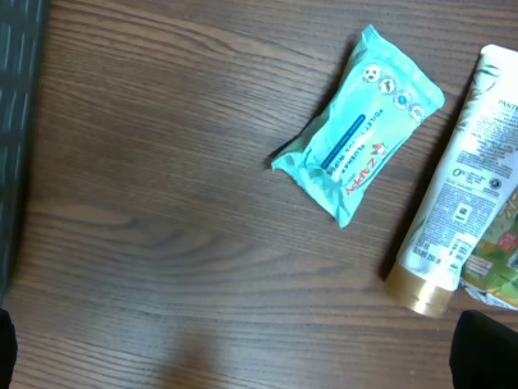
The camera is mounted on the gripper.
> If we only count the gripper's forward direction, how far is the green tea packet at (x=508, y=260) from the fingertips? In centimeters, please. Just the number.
18
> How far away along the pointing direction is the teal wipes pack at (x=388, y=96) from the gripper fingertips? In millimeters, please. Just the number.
232
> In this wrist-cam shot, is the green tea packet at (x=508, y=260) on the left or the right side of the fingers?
right
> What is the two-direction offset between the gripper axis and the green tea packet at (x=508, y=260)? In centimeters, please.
21 right, 11 down
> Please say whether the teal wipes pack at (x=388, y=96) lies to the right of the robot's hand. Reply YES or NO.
YES.
